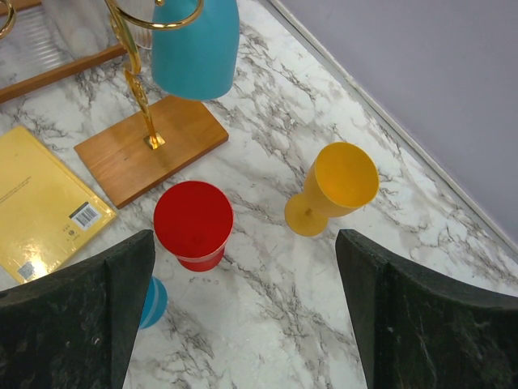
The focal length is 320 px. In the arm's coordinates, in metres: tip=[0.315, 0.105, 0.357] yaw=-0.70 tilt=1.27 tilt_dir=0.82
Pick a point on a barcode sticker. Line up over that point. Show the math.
Barcode sticker: pixel (84, 215)
Where the gripper would land: (214, 295)
Gap right in the image ~ -0.192 m
Gap up in the image ~ 0.109 m
Image right, in the arm's axes = (cos(yaw), sin(yaw)) = (cos(-0.70), sin(-0.70)) = (0.765, -0.644)
Image up, in the arm's axes = (-sin(yaw), cos(yaw)) = (0.644, 0.765)
Move = gap right * image right + gap up * image up = -0.192 * (0.765, -0.644) + 0.109 * (0.644, 0.765) = (-0.077, 0.207) m
Goal = tip + move = (0.315, 0.105) + (-0.077, 0.207) = (0.238, 0.312) m
Distance to move = sqrt((-0.077)**2 + 0.207**2) = 0.221 m
Lined up already (within 0.02 m)? 0.221 >= 0.02, so no
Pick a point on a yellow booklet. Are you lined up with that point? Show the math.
Yellow booklet: pixel (36, 202)
Where the gripper would land: (214, 295)
Gap right in the image ~ -0.260 m
Gap up in the image ~ 0.124 m
Image right, in the arm's axes = (cos(yaw), sin(yaw)) = (cos(-0.70), sin(-0.70)) = (0.765, -0.644)
Image up, in the arm's axes = (-sin(yaw), cos(yaw)) = (0.644, 0.765)
Move = gap right * image right + gap up * image up = -0.260 * (0.765, -0.644) + 0.124 * (0.644, 0.765) = (-0.119, 0.262) m
Goal = tip + move = (0.315, 0.105) + (-0.119, 0.262) = (0.196, 0.367) m
Distance to move = sqrt((-0.119)**2 + 0.262**2) = 0.288 m
Lined up (within 0.02 m)? 0.288 >= 0.02, so no
